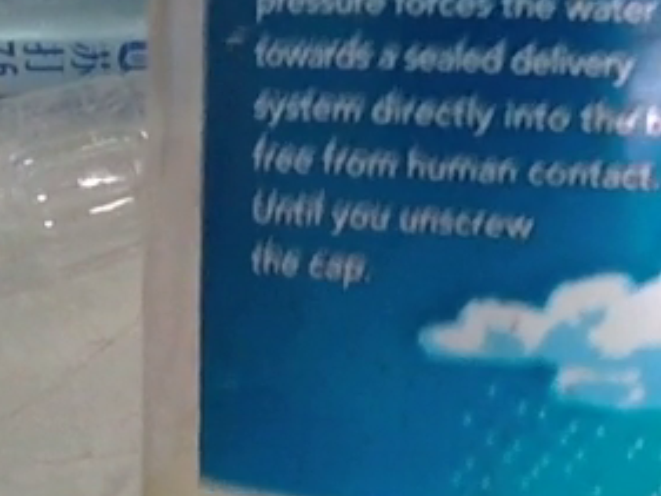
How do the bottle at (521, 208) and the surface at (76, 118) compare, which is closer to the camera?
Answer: bottle at (521, 208)
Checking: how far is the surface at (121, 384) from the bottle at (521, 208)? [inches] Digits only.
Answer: 11.1
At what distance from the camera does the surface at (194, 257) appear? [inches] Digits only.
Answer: 2.5
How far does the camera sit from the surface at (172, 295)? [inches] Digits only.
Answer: 2.6
